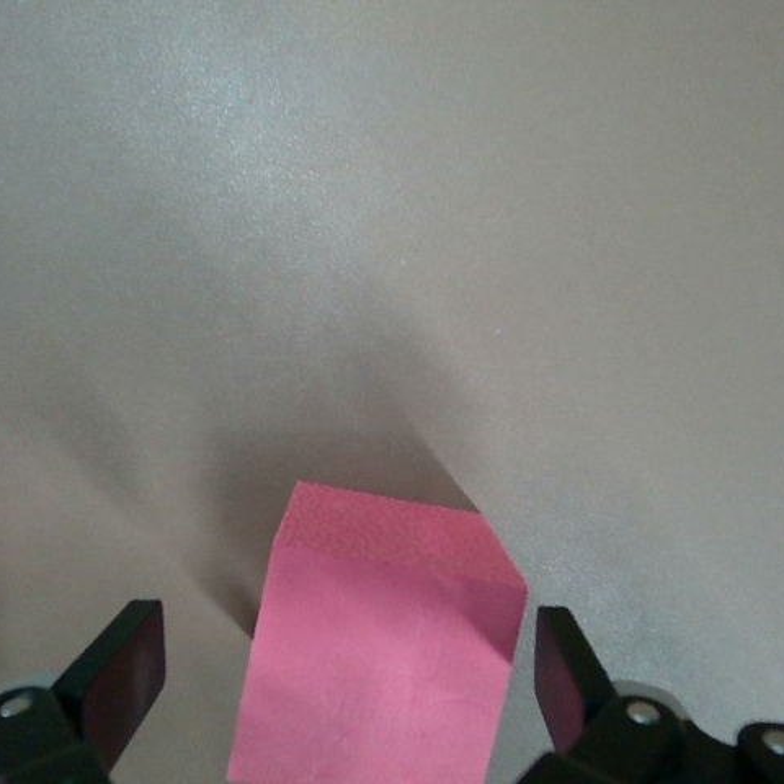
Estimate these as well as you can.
Question: how far left or right do the fingers have to go to be in line with the pink block at <394, 600>
Answer: 1.1 cm right

